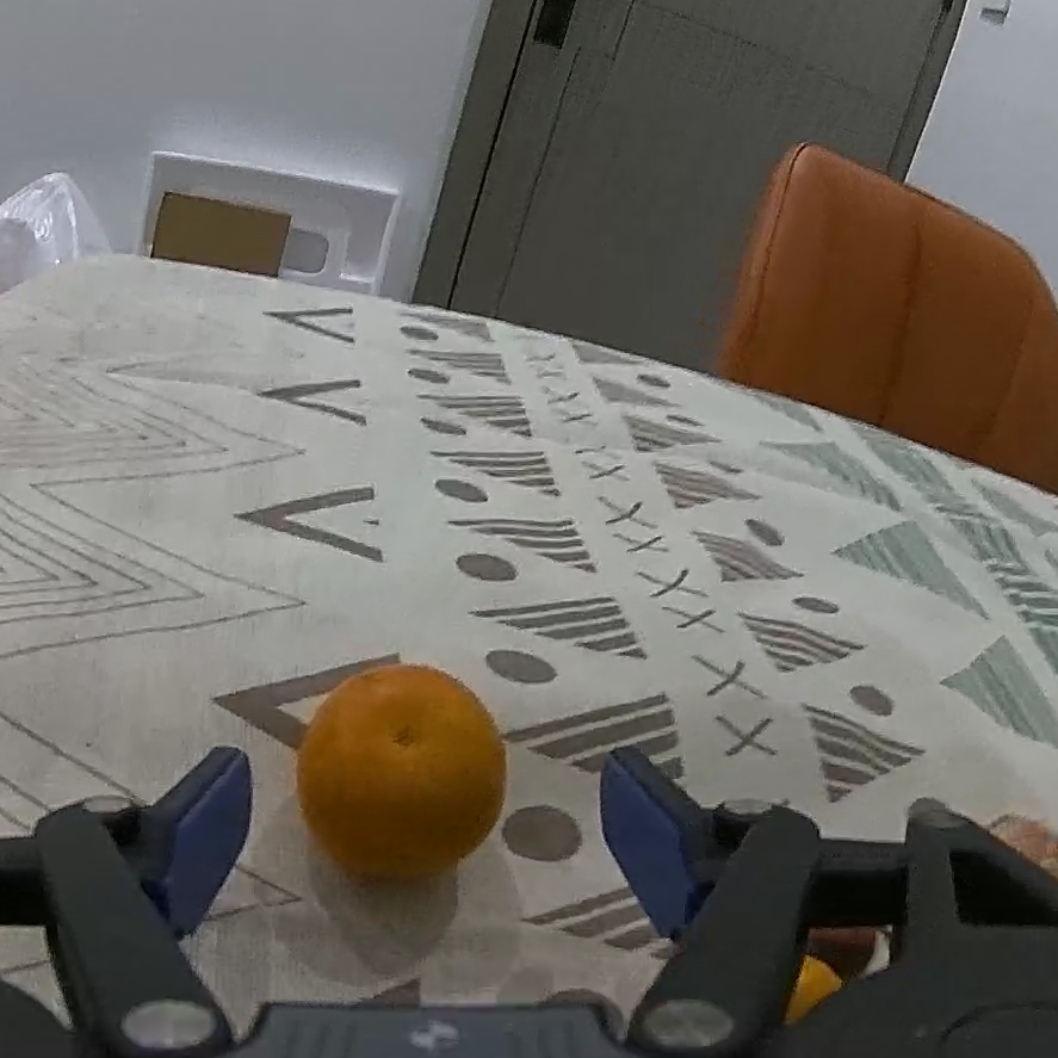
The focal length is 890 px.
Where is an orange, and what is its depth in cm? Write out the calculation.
Location: (402, 756)
Edges: (401, 664), (401, 878)
Size in the image = 878 - 664 = 214 px
True size ≈ 4.2 cm
Depth = focal length * true size / size in the image = 890 * 4.2 / 214 = 17.5 cm
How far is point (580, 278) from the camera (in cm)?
163.9
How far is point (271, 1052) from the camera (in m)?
0.06
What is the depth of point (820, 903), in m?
0.09
